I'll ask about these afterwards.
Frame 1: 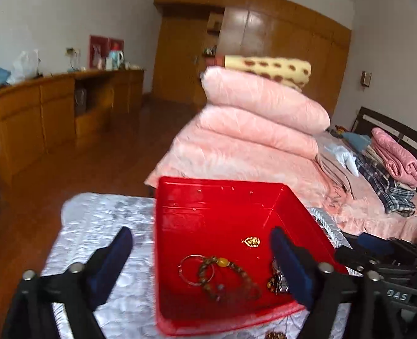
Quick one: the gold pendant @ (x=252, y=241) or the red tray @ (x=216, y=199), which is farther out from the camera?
red tray
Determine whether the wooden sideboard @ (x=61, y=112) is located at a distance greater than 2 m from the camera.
nope
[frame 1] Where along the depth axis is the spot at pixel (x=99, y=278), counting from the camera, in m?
0.060
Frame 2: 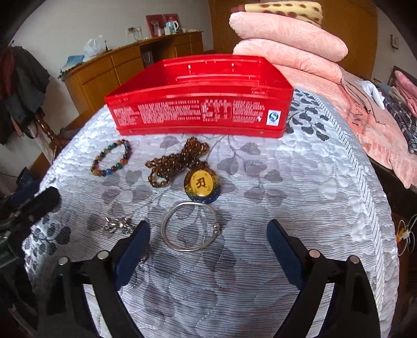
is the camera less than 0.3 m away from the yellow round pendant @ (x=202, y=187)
yep
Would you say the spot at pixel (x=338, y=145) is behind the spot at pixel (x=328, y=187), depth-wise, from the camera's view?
yep
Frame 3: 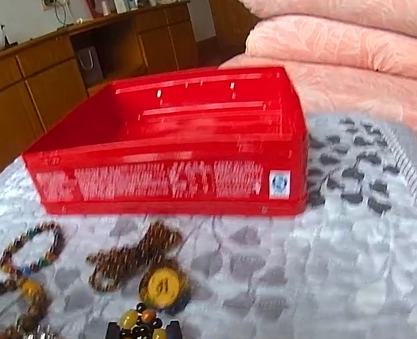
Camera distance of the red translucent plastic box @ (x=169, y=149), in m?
0.242
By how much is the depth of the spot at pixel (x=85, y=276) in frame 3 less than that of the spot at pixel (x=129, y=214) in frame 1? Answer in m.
0.079
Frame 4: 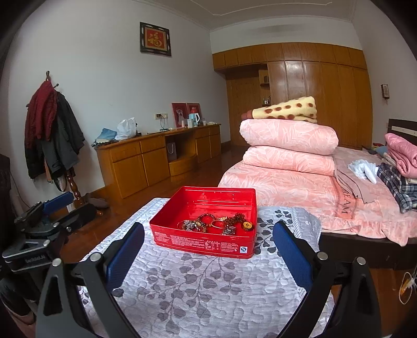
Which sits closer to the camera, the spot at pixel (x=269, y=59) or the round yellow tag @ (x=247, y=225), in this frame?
round yellow tag @ (x=247, y=225)
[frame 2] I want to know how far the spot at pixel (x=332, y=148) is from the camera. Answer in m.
0.173
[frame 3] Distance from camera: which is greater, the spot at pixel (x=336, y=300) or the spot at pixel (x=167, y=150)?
spot at pixel (x=167, y=150)
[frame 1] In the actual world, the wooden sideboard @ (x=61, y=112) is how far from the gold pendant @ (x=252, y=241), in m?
1.647
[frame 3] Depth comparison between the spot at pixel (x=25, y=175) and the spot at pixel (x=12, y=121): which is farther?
spot at pixel (x=12, y=121)
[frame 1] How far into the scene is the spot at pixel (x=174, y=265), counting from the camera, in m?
0.236
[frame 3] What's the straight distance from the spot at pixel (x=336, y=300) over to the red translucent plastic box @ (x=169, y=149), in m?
0.154
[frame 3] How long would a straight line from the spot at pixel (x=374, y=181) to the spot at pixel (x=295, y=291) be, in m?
0.157
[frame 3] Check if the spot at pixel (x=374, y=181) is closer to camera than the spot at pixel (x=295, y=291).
nope
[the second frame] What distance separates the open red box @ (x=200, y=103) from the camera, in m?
0.167
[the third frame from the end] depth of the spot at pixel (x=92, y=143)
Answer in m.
0.223
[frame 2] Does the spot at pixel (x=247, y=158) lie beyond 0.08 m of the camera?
yep
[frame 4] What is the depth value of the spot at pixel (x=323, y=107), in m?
2.370
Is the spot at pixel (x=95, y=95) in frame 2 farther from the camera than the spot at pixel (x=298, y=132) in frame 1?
yep
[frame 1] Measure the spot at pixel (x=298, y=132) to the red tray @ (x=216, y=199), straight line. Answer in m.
0.725
